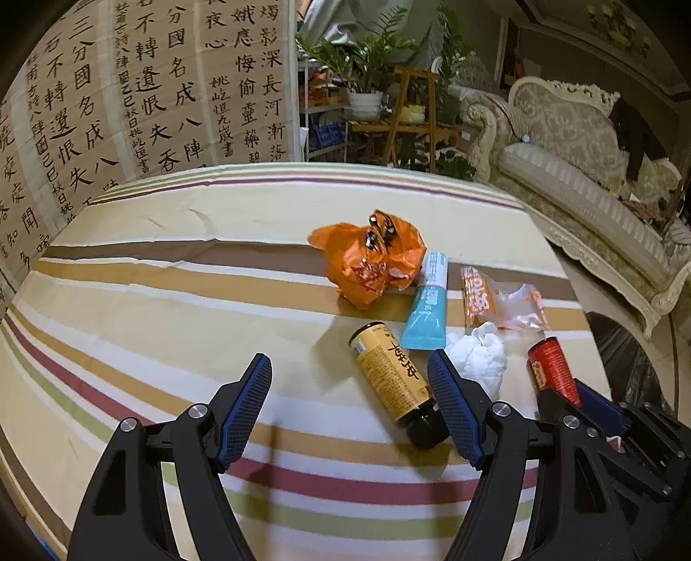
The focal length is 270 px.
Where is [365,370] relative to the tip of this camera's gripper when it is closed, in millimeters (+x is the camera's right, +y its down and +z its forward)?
(9, 6, 1)

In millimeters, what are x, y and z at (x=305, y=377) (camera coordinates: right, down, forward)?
(-23, 48, 139)

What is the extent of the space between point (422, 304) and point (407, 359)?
0.037 meters

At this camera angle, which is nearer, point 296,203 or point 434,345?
point 434,345

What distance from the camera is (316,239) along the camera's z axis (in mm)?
133

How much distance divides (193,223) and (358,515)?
0.913 feet

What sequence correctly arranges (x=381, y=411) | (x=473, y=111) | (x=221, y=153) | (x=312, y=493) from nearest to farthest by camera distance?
(x=312, y=493), (x=381, y=411), (x=221, y=153), (x=473, y=111)

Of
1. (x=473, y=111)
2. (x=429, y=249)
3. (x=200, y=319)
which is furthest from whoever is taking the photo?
(x=473, y=111)

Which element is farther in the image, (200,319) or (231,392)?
(200,319)

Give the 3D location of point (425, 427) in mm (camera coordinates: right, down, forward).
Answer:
(35, 63, 106)

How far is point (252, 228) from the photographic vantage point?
225 millimetres

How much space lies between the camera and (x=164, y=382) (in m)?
0.127

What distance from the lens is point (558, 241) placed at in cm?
113.7

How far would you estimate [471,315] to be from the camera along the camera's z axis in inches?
5.87

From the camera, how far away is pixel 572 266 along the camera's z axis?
3.722 ft

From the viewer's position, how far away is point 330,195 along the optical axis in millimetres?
266

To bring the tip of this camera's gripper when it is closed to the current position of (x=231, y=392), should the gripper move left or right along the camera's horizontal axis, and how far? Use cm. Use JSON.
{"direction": "left", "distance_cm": 4.1}

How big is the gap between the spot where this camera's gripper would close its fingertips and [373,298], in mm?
37

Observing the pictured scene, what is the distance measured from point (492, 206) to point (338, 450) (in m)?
0.301

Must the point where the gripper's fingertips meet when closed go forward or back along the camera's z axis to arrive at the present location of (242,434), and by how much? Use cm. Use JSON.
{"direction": "back", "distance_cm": 5.6}

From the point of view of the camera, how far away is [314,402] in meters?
0.130

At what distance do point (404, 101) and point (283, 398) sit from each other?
1.279 meters

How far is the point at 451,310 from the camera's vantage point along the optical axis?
0.171 metres

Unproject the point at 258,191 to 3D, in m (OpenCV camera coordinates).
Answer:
(-0.101, -0.111, 0.273)

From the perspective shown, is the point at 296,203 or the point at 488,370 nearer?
the point at 488,370

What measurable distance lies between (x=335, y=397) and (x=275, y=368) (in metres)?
0.038

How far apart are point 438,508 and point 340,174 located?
33.0 centimetres
